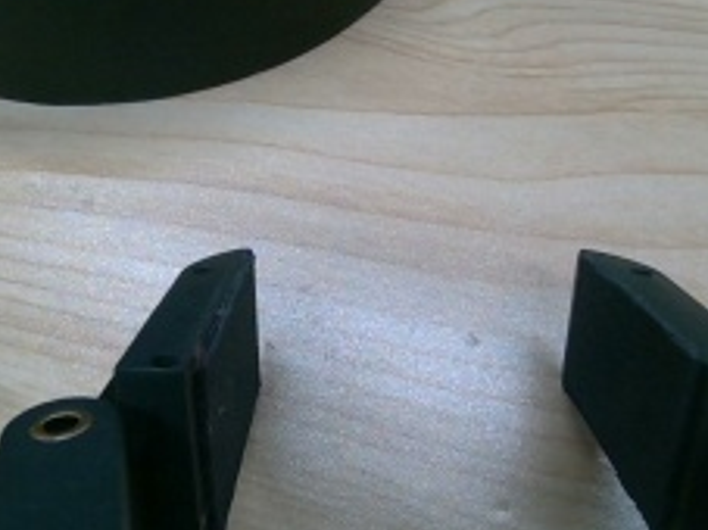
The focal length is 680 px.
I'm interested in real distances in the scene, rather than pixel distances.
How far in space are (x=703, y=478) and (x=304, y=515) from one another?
55 mm

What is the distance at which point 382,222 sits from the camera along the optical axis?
0.410 feet

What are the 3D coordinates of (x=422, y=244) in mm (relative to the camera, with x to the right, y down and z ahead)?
(12, -4, 122)

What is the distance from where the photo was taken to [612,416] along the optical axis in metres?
0.082

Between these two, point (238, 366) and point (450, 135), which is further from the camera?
point (450, 135)

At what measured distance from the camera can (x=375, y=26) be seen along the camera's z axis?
0.151 metres

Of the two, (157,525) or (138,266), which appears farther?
(138,266)

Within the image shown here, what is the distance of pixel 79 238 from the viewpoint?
0.404 feet

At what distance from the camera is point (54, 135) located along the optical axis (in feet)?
0.446

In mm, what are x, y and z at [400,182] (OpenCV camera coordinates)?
(9, -16, 130)

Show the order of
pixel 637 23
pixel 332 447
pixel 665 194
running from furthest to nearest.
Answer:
pixel 637 23 → pixel 665 194 → pixel 332 447

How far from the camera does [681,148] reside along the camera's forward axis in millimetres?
134

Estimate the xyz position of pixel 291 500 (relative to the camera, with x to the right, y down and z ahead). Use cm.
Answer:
(-0.9, 3.5, 10.0)

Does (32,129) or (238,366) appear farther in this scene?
(32,129)

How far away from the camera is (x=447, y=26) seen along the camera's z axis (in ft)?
0.497

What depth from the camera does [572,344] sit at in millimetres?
97

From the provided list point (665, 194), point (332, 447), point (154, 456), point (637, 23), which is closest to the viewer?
point (154, 456)

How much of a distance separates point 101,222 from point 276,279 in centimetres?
3.5

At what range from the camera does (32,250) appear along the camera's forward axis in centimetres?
12.2

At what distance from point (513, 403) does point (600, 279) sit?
3.0cm

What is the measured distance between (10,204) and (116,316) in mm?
34

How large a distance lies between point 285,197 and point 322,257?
0.59 inches

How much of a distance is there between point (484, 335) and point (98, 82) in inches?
3.50
